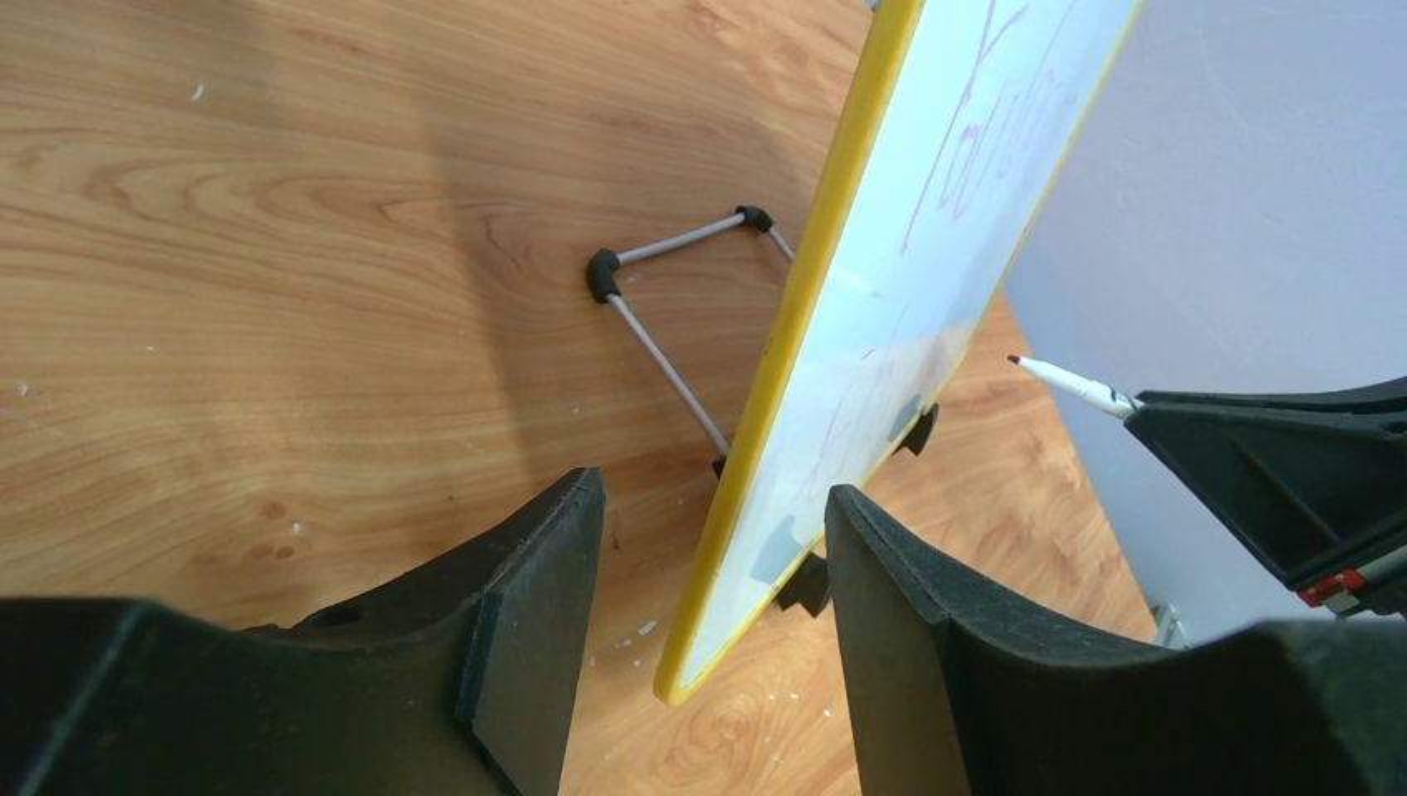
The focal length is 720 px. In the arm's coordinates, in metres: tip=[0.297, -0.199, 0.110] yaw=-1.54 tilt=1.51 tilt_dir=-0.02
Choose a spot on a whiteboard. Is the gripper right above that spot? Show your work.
Whiteboard: pixel (901, 186)
Going straight down, the gripper lands at: (481, 612)
Gap right in the image ≈ 0.002 m
Gap up in the image ≈ 0.052 m
Image right, in the arm's axes = (cos(yaw), sin(yaw)) = (cos(-1.54), sin(-1.54)) = (0.031, -1.000)
Image up, in the arm's axes = (-sin(yaw), cos(yaw)) = (1.000, 0.031)
Move = gap right · image right + gap up · image up = 0.002 · (0.031, -1.000) + 0.052 · (1.000, 0.031) = (0.052, 0.000) m
Goal = tip + move = (0.297, -0.199) + (0.052, 0.000) = (0.349, -0.199) m
Distance to move = √(0.052² + 0.000²) = 0.052 m
Lined up (within 0.02 m)? 0.052 ≥ 0.02, so no
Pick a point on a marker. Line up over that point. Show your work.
Marker: pixel (1097, 393)
Going straight down, the gripper lands at: (481, 612)
Gap right in the image ≈ 0.182 m
Gap up in the image ≈ 0.105 m
Image right, in the arm's axes = (cos(yaw), sin(yaw)) = (cos(-1.54), sin(-1.54)) = (0.031, -1.000)
Image up, in the arm's axes = (-sin(yaw), cos(yaw)) = (1.000, 0.031)
Move = gap right · image right + gap up · image up = 0.182 · (0.031, -1.000) + 0.105 · (1.000, 0.031) = (0.111, -0.179) m
Goal = tip + move = (0.297, -0.199) + (0.111, -0.179) = (0.408, -0.378) m
Distance to move = √(0.111² + (-0.179)²) = 0.211 m
Already lined up (within 0.02 m)? 0.211 ≥ 0.02, so no
